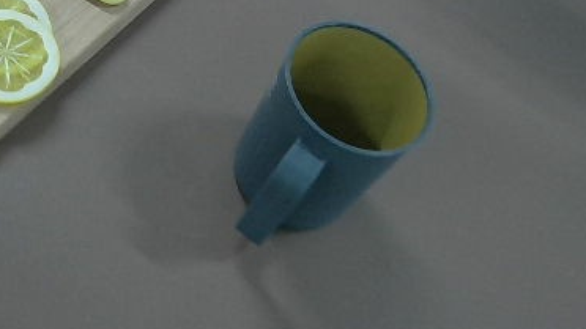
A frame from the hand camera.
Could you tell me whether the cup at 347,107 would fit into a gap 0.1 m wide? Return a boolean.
True
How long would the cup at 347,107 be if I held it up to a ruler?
Roughly 12.1 cm
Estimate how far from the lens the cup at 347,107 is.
Roughly 43.2 cm
